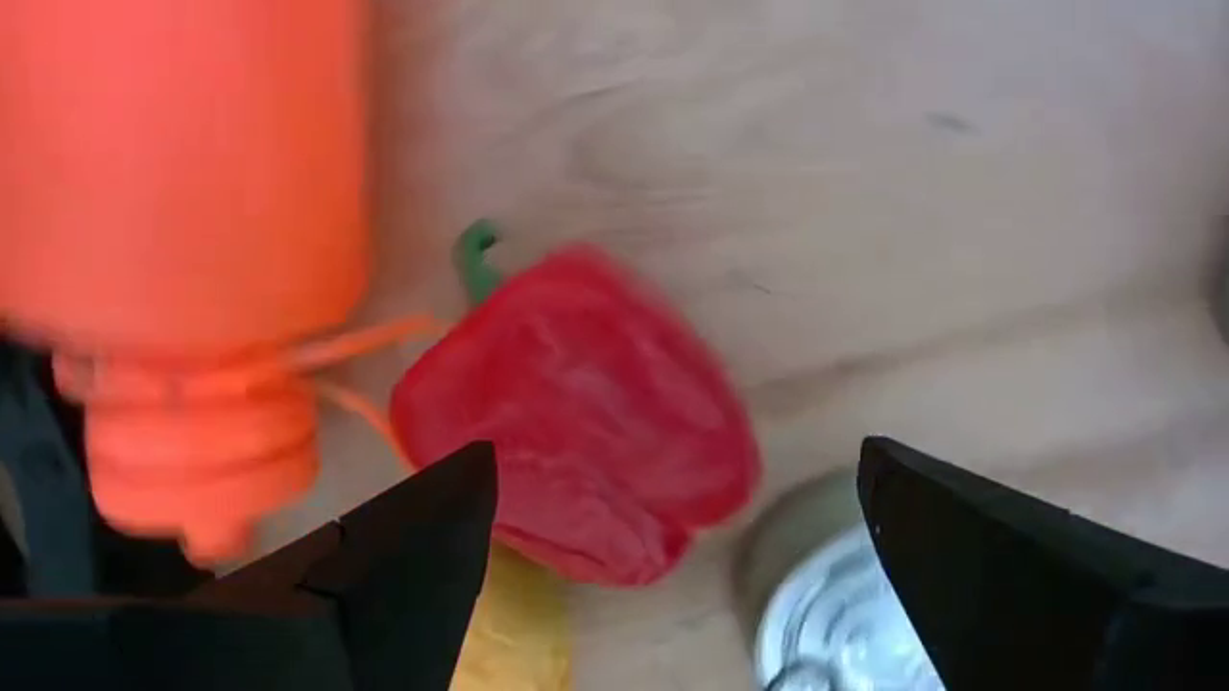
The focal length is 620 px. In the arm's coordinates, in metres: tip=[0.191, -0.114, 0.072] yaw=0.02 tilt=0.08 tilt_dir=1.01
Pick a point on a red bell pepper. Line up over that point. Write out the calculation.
Red bell pepper: pixel (580, 440)
Spot straight below the gripper: (659, 400)
Gap right in the image ≈ -0.018 m
Gap up in the image ≈ -0.010 m
Image right, in the arm's axes = (cos(yaw), sin(yaw)) = (cos(0.02), sin(0.02)) = (1.000, 0.020)
Image up, in the arm's axes = (-sin(yaw), cos(yaw)) = (-0.020, 1.000)
Move = gap right × image right + gap up × image up = -0.018 × (1.000, 0.020) + (-0.010) × (-0.020, 1.000) = (-0.018, -0.010) m
New position = tip + move = (0.191, -0.114) + (-0.018, -0.010) = (0.173, -0.124) m
Length of the move = √((-0.018)² + (-0.010)²) = 0.021 m
Lined up before moving (within 0.02 m)? 0.021 ≥ 0.02, so no
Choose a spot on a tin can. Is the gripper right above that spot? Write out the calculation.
Tin can: pixel (845, 615)
Spot straight below the gripper: (659, 400)
Gap right in the image ≈ 0.055 m
Gap up in the image ≈ -0.071 m
Image right, in the arm's axes = (cos(yaw), sin(yaw)) = (cos(0.02), sin(0.02)) = (1.000, 0.020)
Image up, in the arm's axes = (-sin(yaw), cos(yaw)) = (-0.020, 1.000)
Move = gap right × image right + gap up × image up = 0.055 × (1.000, 0.020) + (-0.071) × (-0.020, 1.000) = (0.056, -0.070) m
New position = tip + move = (0.191, -0.114) + (0.056, -0.070) = (0.247, -0.184) m
Length of the move = √(0.056² + (-0.070)²) = 0.090 m
Lined up (within 0.02 m)? 0.090 ≥ 0.02, so no
